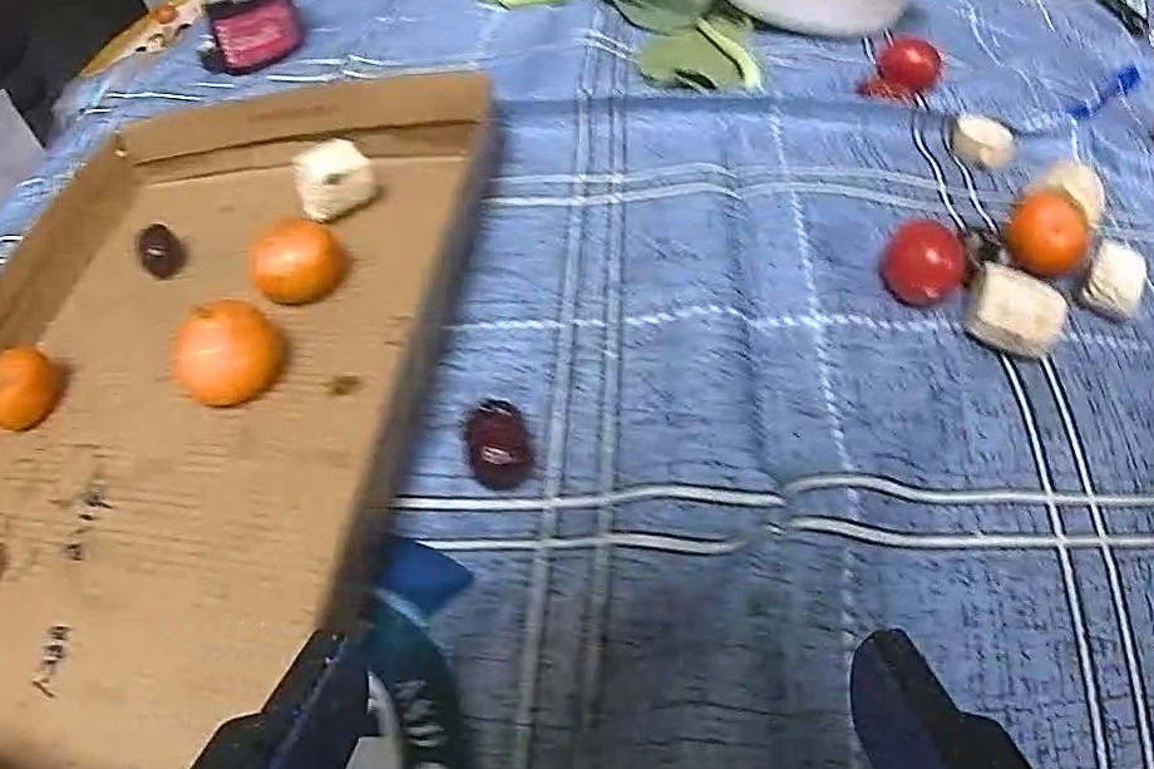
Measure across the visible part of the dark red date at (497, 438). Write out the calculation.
Real size ≈ 2.7 cm
Opposite edges: (492, 399), (505, 491)
Size in the image = sqrt((505 - 492)^2 + (491 - 399)^2) = 93 px
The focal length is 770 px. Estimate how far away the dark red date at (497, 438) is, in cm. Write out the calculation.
Distance = focal length * real size / size in the image = 770 * 2.7 / 93 = 22.4 cm
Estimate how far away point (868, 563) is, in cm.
19.6
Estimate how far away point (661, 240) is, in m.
0.279
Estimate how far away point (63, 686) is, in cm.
17.5
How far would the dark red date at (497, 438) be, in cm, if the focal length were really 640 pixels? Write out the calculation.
Distance = focal length * real size / size in the image = 640 * 2.7 / 93 = 18.6 cm
